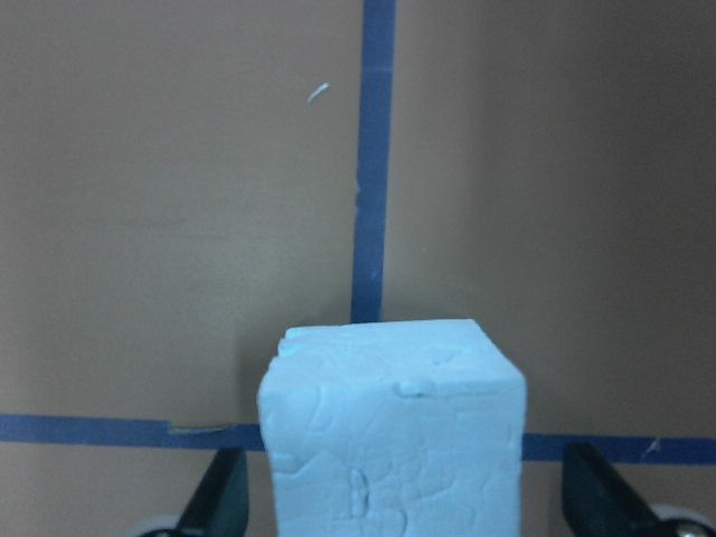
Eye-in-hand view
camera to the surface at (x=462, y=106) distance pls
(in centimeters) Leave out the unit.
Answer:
16.1
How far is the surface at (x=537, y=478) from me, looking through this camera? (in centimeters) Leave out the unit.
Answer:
18.0
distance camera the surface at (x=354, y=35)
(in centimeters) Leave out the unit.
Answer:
15.8
